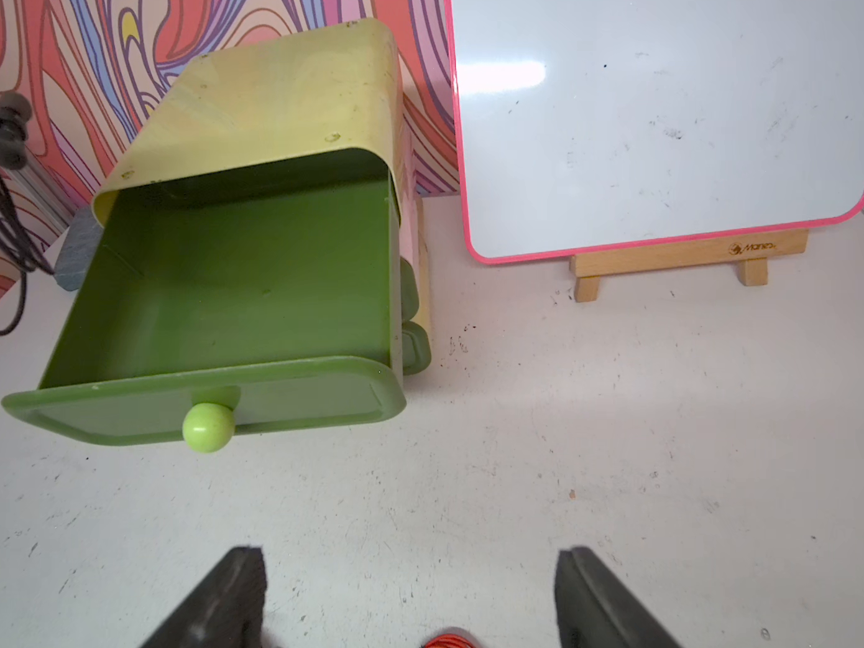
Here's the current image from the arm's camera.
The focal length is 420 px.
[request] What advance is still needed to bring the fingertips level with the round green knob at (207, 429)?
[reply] approx. 10.0 centimeters
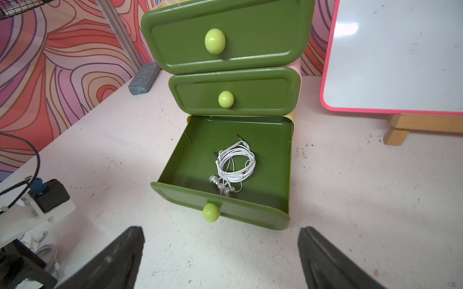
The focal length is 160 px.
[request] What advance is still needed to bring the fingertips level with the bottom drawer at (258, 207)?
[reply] approx. 8.1 centimeters
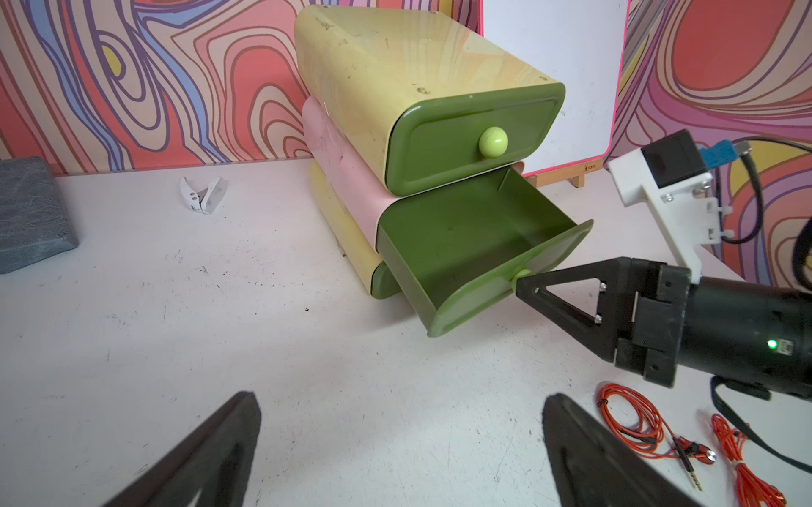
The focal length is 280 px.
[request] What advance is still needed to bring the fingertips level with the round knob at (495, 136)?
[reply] approx. 18.3 centimeters
